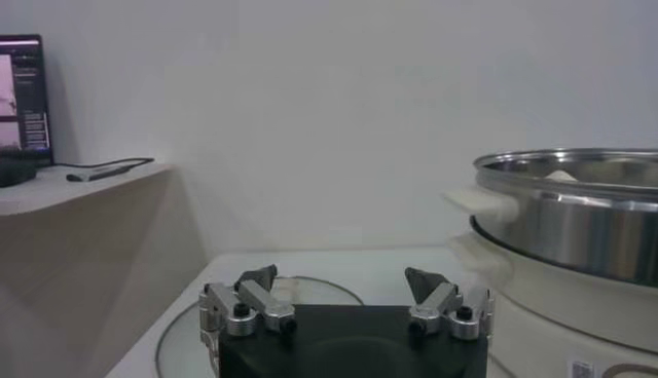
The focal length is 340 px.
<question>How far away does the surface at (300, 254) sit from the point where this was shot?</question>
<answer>70 centimetres</answer>
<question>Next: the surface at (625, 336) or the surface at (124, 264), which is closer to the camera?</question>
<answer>The surface at (625, 336)</answer>
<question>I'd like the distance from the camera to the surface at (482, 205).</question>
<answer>31 centimetres</answer>
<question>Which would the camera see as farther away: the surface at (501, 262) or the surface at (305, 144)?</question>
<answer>The surface at (305, 144)</answer>
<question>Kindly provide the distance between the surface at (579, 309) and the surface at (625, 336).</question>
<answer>3 centimetres</answer>
